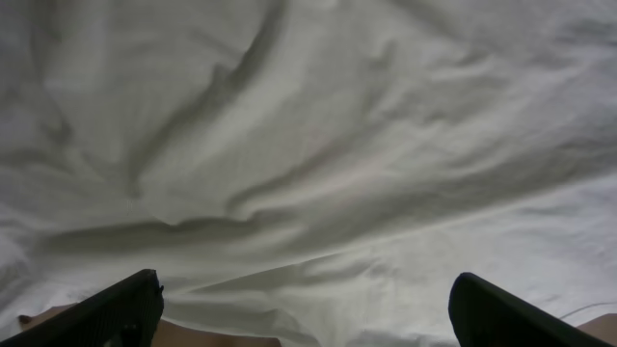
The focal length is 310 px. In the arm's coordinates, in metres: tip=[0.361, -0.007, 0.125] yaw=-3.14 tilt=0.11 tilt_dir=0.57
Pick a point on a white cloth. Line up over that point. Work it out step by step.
White cloth: at (313, 153)
Where the gripper would land: (326, 130)
Offset right in the picture: about -0.008 m
Offset up in the picture: about -0.018 m
Picture right, in the arm's axes = (cos(yaw), sin(yaw)) = (cos(-3.14), sin(-3.14)) = (-1.000, -0.002)
Picture up, in the arm's axes = (-sin(yaw), cos(yaw)) = (0.002, -1.000)
Move = offset right * picture right + offset up * picture up = -0.008 * (-1.000, -0.002) + (-0.018) * (0.002, -1.000) = (0.008, 0.018) m
Target = tip + move = (0.361, -0.007) + (0.008, 0.018) = (0.369, 0.011) m
Length of the move = sqrt(0.008^2 + 0.018^2) = 0.01970 m
Already lined up (within 0.02 m)? 0.01970 < 0.02, so yes
